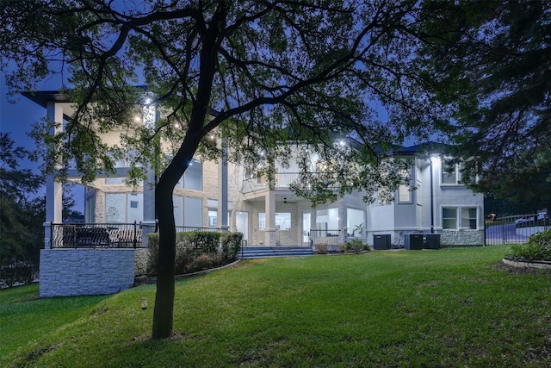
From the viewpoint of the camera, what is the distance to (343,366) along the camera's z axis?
4.18 meters

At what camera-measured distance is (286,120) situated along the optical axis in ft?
28.5

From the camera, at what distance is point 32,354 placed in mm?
5531

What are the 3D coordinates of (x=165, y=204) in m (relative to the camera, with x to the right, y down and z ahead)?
(-1.79, 0.34, 5.45)

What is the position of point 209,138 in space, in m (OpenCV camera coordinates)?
(-1.87, -1.30, 9.49)

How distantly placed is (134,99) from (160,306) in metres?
5.45

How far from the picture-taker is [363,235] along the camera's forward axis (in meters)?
21.3

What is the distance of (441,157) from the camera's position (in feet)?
32.3

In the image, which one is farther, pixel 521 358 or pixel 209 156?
pixel 209 156

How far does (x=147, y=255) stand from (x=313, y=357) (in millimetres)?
10165

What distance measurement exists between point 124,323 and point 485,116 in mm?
8920

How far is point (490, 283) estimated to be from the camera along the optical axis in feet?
21.7

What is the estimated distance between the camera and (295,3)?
5.87 m

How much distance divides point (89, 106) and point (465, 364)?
9.74m

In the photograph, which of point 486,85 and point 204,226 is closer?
point 486,85

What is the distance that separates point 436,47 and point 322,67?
2.12m

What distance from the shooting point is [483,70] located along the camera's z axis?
7.07 metres

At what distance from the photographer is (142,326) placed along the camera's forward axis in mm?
6090

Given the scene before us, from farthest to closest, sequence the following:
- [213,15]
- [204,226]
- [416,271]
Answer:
[204,226] > [416,271] > [213,15]

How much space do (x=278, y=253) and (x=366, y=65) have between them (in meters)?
12.0

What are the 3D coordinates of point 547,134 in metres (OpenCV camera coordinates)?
(6.36, -1.15, 7.82)

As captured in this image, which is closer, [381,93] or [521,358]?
[521,358]

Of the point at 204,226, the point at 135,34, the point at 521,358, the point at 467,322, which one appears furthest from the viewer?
the point at 204,226
